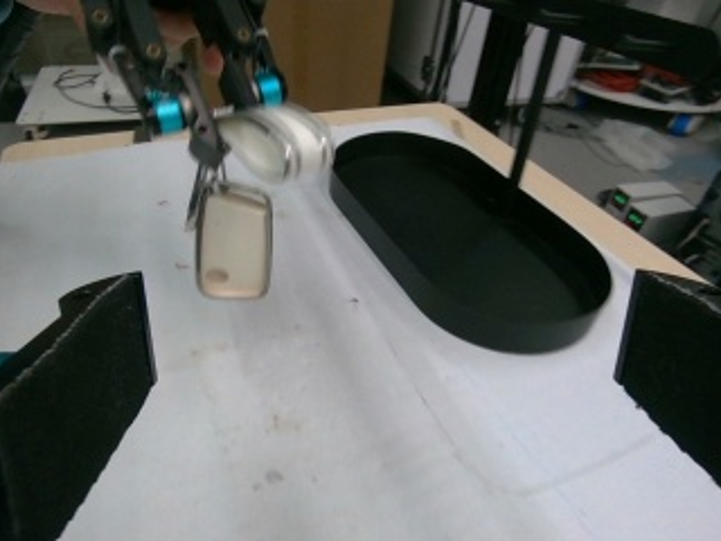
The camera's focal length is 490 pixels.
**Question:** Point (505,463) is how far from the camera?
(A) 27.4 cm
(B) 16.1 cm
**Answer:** A

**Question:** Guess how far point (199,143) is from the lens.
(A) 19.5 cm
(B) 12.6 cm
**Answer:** A

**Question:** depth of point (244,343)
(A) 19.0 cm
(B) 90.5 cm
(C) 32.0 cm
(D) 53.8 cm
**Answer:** C

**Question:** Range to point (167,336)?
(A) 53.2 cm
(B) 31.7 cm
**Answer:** B

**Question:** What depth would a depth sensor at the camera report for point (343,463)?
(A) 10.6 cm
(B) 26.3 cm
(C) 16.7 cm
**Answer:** B

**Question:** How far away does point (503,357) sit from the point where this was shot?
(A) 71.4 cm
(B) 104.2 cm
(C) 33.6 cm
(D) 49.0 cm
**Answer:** C

